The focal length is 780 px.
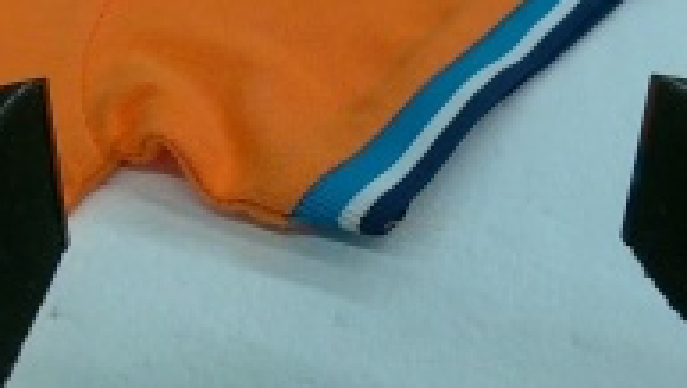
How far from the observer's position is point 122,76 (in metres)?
0.185

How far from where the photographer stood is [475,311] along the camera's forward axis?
149mm

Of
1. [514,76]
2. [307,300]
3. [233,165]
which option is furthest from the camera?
[514,76]

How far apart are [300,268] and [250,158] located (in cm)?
3.1

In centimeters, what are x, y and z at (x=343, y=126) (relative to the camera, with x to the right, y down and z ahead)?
(0.0, -1.6, 17.8)

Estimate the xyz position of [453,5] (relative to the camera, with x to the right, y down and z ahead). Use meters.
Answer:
(0.030, -0.052, 0.212)

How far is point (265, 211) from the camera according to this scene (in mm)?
162

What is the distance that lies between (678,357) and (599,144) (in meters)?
0.056

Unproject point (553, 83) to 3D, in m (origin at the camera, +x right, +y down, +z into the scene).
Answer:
(0.052, -0.028, 0.196)

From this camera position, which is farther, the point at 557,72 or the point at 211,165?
the point at 557,72

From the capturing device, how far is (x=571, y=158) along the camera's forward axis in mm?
178

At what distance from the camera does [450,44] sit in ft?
0.659

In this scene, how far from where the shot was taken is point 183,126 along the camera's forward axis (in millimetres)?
173

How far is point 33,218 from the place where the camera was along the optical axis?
0.310 ft

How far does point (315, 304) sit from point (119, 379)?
0.038m

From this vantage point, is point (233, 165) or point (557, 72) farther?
point (557, 72)

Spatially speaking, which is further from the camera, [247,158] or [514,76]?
[514,76]

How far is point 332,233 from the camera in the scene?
161mm

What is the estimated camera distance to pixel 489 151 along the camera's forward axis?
0.586 ft

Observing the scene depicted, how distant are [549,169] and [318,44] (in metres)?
0.067

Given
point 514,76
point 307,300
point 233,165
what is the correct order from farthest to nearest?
point 514,76 → point 233,165 → point 307,300

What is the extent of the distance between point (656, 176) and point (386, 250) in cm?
6.4

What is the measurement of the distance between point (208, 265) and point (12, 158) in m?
0.067
